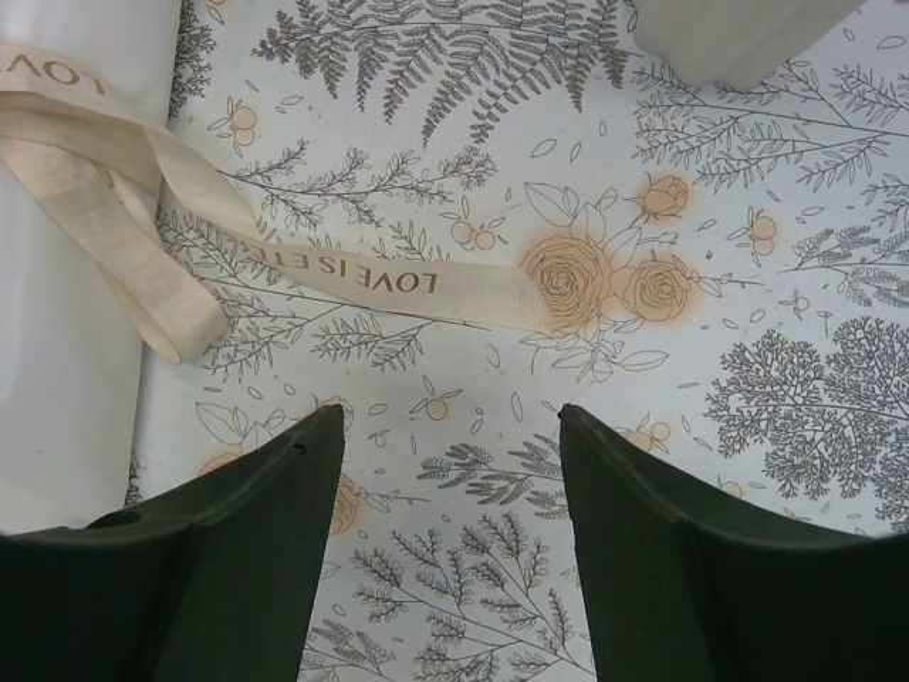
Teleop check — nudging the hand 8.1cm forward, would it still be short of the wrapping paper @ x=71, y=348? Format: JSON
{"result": false}
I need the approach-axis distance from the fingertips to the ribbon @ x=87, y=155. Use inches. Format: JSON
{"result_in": 4}
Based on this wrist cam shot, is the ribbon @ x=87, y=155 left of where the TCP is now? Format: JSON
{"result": true}
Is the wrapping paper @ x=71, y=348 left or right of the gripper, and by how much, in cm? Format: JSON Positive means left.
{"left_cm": 14}
